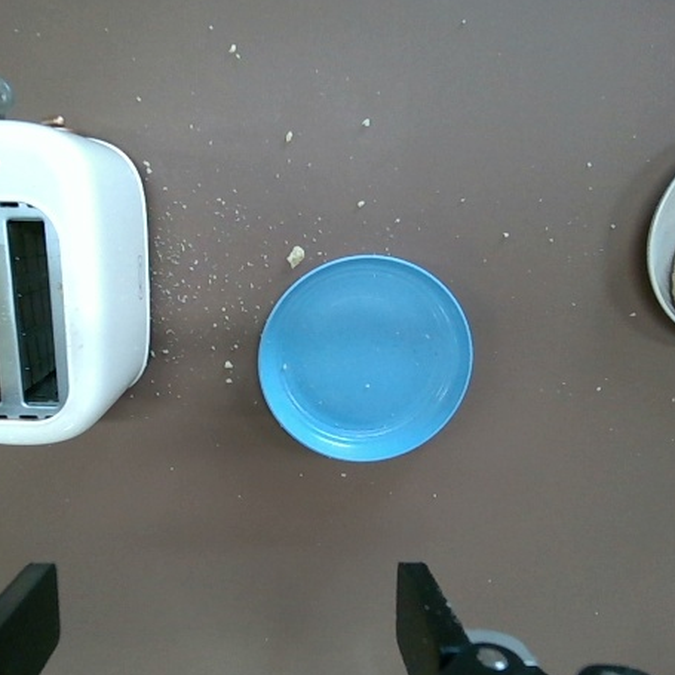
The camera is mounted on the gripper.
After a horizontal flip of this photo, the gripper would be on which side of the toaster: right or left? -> Left
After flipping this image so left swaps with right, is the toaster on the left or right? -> Right
